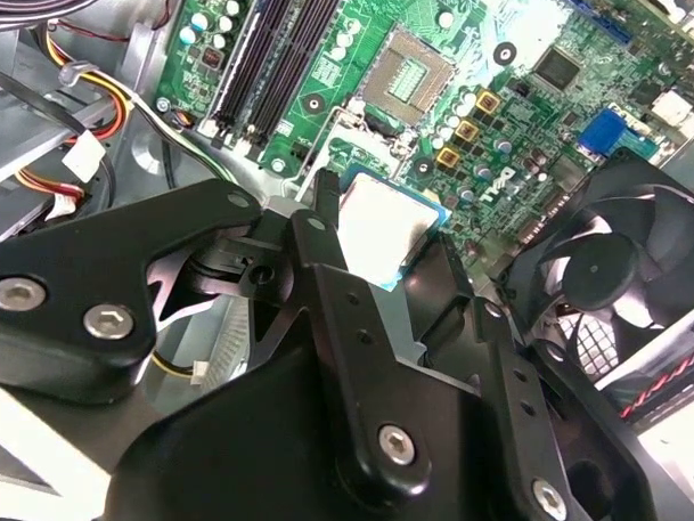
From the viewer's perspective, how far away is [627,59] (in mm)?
236

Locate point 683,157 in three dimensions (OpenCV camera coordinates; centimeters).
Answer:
(16.6, -5.1, 22.0)

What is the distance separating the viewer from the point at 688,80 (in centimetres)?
22.0

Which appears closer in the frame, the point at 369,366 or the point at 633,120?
the point at 369,366

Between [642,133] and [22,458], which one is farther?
[642,133]

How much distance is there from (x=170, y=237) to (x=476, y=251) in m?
0.25

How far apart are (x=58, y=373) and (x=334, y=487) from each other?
4.0 centimetres

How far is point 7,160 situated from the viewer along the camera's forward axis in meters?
0.16

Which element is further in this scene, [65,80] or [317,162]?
[317,162]

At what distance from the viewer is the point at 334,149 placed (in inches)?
10.52

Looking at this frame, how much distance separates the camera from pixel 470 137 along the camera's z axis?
254 millimetres

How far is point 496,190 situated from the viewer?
0.28m

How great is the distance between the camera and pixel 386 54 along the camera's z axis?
0.773 feet

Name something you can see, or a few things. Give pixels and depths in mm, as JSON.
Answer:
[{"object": "chip", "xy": [385, 225], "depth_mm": 149}, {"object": "black fan", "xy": [621, 268], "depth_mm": 183}]

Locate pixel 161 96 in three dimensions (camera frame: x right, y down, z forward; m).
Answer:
(-0.104, -0.092, 0.250)

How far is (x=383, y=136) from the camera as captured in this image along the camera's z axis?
26.0 cm

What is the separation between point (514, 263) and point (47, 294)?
225 mm

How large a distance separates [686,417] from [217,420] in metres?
0.17
